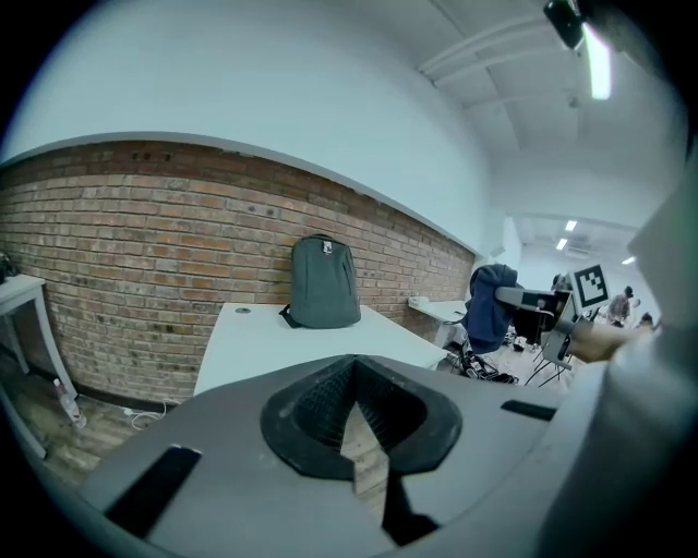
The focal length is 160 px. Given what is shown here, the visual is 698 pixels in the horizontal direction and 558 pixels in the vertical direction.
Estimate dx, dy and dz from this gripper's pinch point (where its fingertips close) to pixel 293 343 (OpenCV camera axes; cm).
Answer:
(-19.5, 16.3, 37.9)

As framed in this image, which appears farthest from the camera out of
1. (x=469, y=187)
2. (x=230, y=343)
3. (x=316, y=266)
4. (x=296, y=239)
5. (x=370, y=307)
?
(x=469, y=187)

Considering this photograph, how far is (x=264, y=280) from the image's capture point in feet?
2.379

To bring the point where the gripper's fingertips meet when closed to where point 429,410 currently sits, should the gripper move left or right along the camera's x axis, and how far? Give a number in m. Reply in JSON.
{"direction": "right", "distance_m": 0.021}

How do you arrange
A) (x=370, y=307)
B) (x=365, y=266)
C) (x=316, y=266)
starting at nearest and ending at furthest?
1. (x=316, y=266)
2. (x=365, y=266)
3. (x=370, y=307)

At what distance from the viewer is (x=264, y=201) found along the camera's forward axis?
2.149 ft

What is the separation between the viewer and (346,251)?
0.810m

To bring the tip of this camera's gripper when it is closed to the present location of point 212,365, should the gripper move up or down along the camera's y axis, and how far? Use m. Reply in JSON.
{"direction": "down", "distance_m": 0.161}

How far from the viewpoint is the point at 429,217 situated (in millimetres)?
1073

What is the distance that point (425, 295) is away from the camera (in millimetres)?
1471

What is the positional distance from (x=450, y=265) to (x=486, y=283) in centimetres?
163.0

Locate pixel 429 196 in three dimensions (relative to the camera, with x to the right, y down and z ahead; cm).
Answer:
(54.5, -56.9, 103.6)

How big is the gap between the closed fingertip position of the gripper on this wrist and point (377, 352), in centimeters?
47.3

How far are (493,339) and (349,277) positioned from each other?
0.571m

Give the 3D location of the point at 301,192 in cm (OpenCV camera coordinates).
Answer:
(-24.9, -41.4, 73.3)

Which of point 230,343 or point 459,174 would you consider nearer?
point 230,343

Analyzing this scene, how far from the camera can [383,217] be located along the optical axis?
1.027m

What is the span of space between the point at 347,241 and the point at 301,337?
1.920 ft

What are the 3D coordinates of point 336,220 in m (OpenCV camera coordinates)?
(-0.086, -0.305, 0.863)

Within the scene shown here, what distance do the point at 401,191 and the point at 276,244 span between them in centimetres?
76.2

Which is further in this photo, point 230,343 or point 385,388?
point 230,343

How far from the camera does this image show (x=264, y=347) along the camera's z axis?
0.431 meters

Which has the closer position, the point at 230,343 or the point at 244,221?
the point at 230,343

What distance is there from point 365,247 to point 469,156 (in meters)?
1.669

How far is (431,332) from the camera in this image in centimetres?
170.4

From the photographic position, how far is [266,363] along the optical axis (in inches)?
14.55

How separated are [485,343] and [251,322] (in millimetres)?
697
